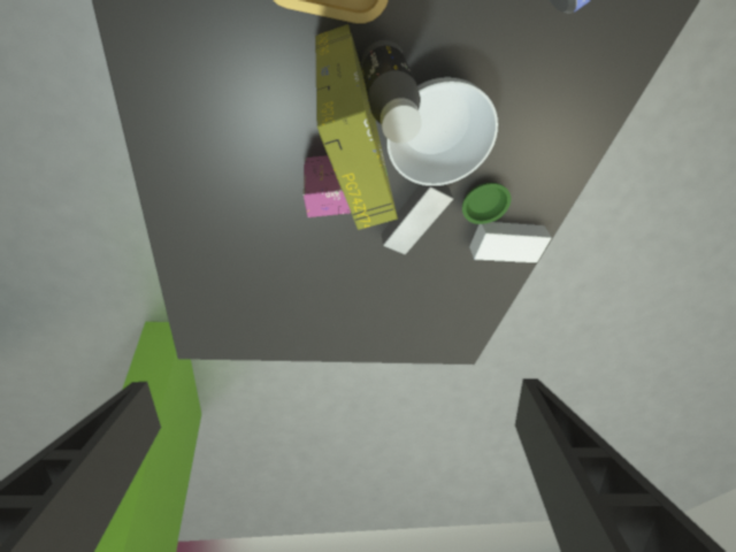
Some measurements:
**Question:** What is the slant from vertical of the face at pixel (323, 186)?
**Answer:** 1 deg

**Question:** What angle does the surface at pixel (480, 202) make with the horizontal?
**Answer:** 0 deg

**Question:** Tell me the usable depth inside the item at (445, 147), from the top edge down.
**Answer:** 32 mm

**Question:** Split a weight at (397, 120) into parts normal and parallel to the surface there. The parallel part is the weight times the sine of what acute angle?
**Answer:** 0 deg

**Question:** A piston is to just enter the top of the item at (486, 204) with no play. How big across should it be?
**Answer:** 51 mm

